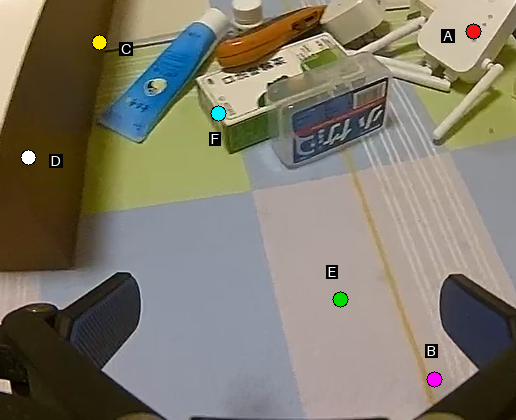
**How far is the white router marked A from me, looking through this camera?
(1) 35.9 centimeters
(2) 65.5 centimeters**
1

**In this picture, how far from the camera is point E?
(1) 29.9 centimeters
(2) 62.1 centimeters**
1

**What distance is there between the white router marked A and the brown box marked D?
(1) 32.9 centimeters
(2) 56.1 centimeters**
1

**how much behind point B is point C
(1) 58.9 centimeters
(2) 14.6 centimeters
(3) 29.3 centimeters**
2

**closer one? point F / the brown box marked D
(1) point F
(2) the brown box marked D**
2

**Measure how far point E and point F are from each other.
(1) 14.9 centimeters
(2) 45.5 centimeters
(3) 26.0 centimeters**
1

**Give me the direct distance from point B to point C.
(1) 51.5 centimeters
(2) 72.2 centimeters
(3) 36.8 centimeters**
3

